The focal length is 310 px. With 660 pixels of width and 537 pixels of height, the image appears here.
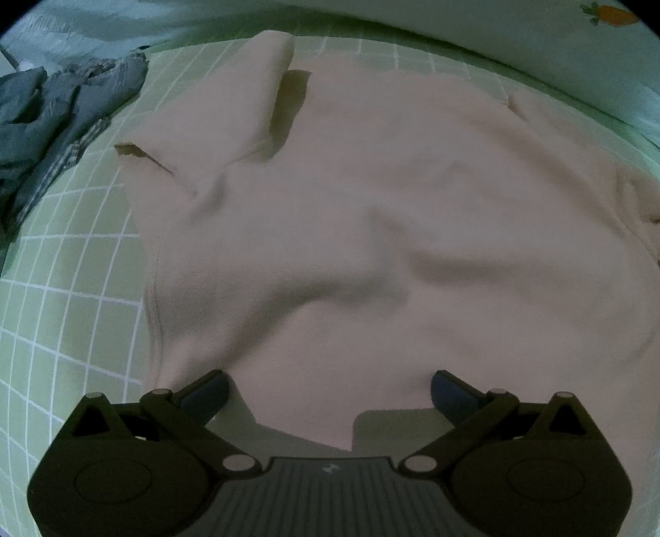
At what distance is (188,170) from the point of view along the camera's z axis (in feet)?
0.62

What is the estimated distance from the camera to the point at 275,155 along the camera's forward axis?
0.19 meters

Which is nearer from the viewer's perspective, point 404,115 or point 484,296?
point 484,296

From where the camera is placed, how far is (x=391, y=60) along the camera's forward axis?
0.751 ft

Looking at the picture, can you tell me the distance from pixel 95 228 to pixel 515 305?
29.0 cm

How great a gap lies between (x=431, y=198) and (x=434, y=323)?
0.08m

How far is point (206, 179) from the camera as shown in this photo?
7.15 inches

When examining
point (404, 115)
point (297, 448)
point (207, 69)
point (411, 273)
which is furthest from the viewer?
point (207, 69)

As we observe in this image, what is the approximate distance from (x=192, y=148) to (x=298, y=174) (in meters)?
0.09

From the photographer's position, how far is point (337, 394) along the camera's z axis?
0.14 m

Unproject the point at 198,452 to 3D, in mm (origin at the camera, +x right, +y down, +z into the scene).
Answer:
(-31, 37, 62)

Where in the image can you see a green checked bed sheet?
[62, 289]

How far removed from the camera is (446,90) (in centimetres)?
21.4

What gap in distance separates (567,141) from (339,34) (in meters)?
0.26

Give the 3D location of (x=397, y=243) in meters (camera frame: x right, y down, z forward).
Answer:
(0.037, -0.030, 0.161)

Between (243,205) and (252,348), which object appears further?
(243,205)

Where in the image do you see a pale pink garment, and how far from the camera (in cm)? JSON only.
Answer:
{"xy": [371, 215], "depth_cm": 16.6}

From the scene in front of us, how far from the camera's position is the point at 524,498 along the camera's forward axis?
0.04m

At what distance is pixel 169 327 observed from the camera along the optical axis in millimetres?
142
